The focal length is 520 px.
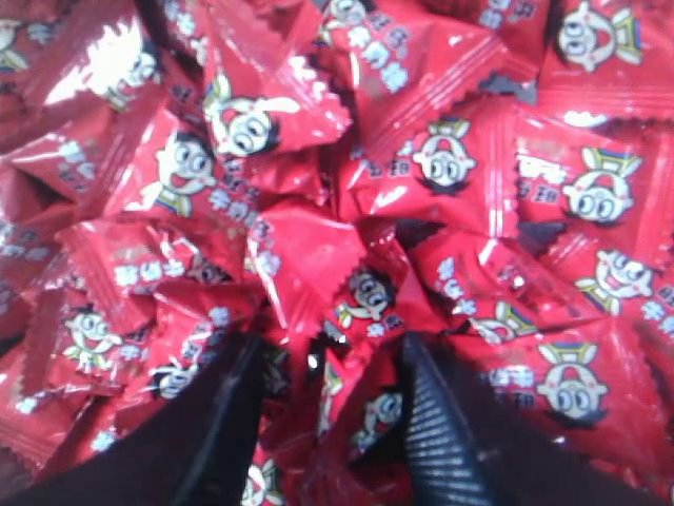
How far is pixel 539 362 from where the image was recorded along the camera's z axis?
103 mm

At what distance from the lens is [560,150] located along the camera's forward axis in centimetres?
10.4

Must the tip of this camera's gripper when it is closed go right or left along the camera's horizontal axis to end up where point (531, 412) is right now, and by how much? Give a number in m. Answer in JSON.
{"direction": "right", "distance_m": 0.039}

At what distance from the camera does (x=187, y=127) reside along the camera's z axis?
0.102 metres

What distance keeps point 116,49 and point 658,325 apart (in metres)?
0.124

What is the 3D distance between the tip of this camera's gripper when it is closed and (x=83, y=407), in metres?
0.067

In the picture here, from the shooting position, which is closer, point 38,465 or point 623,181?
point 623,181

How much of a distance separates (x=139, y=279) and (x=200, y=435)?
4.7 centimetres

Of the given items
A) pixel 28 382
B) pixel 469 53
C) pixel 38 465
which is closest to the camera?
pixel 469 53

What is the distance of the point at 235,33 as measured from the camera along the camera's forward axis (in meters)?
0.095

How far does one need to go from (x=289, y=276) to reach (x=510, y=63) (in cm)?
6.3

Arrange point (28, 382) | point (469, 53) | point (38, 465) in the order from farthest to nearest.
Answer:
point (38, 465) > point (28, 382) > point (469, 53)

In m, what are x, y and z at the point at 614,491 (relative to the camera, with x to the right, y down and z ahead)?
(0.033, 0.031, 0.062)

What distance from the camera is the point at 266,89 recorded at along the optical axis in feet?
0.305

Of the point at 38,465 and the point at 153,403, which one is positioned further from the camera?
the point at 38,465

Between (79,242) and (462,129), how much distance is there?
3.30 inches

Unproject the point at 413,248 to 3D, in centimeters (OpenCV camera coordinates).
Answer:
(1.8, 0.4, 11.6)

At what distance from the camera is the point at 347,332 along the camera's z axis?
11.3 centimetres

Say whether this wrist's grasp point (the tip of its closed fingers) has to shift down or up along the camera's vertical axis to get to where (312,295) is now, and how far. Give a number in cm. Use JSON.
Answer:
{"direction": "up", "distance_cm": 1.8}

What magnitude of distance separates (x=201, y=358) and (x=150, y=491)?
5.1cm

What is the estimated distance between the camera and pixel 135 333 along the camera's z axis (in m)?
0.117

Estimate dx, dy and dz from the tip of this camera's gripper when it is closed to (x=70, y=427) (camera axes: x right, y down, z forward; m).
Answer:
(-0.069, 0.020, 0.018)

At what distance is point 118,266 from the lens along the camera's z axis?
0.367 feet

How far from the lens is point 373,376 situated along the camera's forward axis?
0.110 metres

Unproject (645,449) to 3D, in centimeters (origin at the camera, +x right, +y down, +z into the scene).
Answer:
(5.9, 4.2, 10.0)

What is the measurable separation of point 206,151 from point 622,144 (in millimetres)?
81

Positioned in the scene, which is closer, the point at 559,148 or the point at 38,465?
the point at 559,148
